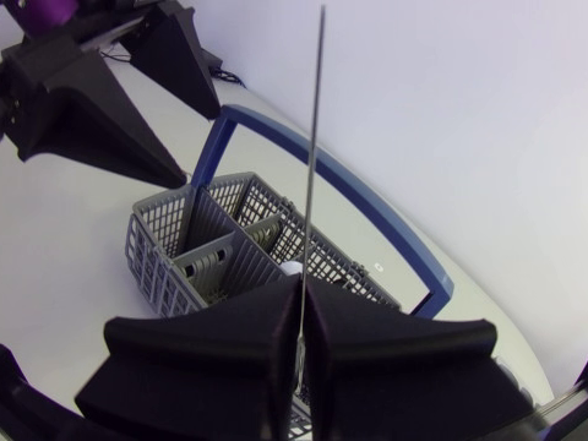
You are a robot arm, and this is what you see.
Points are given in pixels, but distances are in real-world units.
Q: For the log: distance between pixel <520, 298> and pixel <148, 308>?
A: 816 mm
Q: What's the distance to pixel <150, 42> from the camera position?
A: 131 mm
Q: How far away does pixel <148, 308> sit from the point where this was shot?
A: 260 mm
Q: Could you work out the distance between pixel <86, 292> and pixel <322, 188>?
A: 499 mm
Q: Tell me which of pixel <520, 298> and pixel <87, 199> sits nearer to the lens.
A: pixel <87, 199>
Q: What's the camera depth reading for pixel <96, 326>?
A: 214 mm
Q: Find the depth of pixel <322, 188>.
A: 610 mm
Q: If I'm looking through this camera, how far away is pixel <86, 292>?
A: 232 mm
